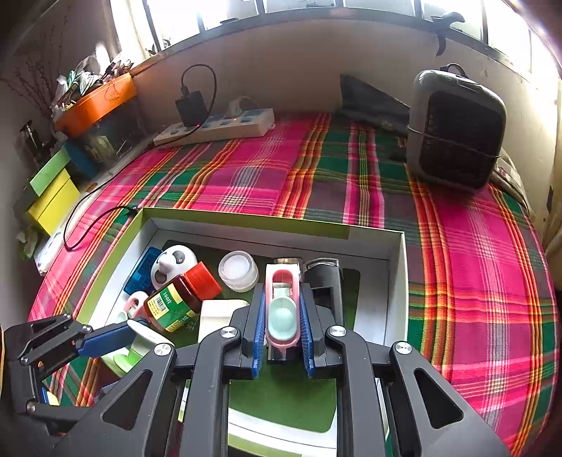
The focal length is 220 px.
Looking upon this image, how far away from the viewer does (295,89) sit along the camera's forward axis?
34.2cm

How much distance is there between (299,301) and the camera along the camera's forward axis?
0.354 ft

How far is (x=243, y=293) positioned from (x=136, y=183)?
12.01 inches

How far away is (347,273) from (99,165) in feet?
2.106

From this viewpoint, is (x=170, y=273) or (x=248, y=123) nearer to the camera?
(x=170, y=273)

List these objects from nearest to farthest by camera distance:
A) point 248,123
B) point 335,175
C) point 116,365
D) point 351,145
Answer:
point 116,365
point 335,175
point 351,145
point 248,123

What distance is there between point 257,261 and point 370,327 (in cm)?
10.0

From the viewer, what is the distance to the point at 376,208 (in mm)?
194

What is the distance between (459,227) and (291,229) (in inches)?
6.89

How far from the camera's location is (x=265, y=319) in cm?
10.4

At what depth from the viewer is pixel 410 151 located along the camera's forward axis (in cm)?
19.9

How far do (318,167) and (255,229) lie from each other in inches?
5.04

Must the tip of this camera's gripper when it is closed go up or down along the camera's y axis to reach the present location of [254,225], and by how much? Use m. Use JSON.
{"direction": "up", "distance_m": 0.044}

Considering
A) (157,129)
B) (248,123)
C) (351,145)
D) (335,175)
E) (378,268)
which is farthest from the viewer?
(157,129)

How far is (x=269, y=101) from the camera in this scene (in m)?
0.376

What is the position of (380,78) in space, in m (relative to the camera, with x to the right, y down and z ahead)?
(0.175, -0.272, 0.271)

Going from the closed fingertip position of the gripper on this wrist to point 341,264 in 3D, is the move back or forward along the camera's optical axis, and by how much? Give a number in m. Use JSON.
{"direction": "forward", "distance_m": 0.030}

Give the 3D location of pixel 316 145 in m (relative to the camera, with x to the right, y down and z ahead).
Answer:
(0.053, -0.130, 0.286)

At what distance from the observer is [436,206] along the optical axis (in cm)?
18.4

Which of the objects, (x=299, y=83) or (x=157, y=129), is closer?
(x=299, y=83)

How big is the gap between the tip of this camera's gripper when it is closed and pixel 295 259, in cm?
3.6

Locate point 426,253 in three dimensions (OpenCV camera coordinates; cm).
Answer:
(12.6, 1.5, 15.5)

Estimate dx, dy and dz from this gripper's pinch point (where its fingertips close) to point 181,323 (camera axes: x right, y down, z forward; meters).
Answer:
(-0.072, 0.026, 0.005)

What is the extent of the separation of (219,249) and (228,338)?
0.122m

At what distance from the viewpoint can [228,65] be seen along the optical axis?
0.329 meters

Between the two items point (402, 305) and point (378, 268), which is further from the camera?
point (378, 268)

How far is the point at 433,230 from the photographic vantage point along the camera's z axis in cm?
16.8
